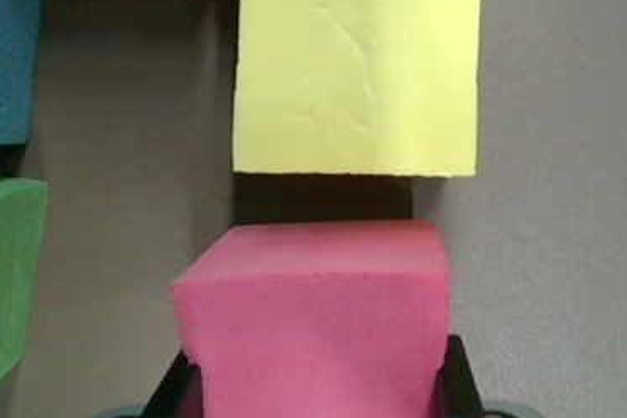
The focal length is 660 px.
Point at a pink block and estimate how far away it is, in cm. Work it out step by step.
Pixel: (313, 325)
Opposite edges: (203, 374), (435, 374)
Size in pixels = 435 − 203 = 232 px
True size ≈ 4.9 cm
Distance from the camera = focal length × true size / size in pixels = 660 × 4.9 / 232 = 13.9 cm
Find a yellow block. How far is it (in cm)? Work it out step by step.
Pixel: (360, 0)
Opposite edges: (240, 39), (476, 47)
Size in pixels = √((476 − 240)² + (47 − 39)²) = 236 px
True size ≈ 5.7 cm
Distance from the camera = focal length × true size / size in pixels = 660 × 5.7 / 236 = 15.9 cm
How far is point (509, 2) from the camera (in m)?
0.217
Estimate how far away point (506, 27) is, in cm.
21.7
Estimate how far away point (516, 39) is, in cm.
21.7
